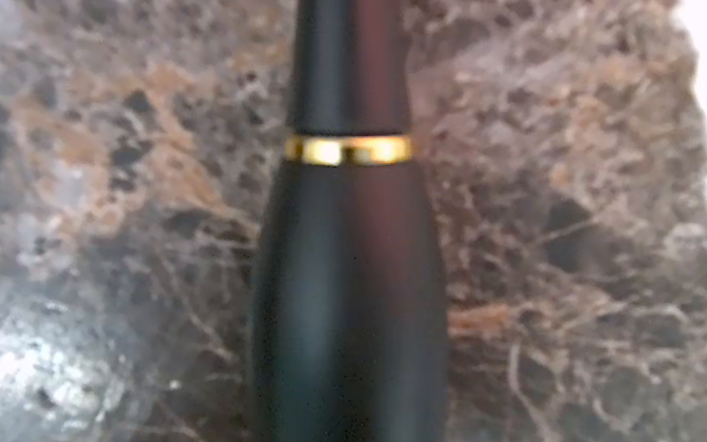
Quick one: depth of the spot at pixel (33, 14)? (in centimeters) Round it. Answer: 7 cm
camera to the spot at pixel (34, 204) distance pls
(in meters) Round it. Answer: 0.08 m
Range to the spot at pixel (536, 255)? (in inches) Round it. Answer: 3 in
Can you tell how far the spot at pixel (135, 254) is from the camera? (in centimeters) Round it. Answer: 8 cm
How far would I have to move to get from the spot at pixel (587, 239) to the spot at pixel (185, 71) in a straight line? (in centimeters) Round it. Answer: 6 cm
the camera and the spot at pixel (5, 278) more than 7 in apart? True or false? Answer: false
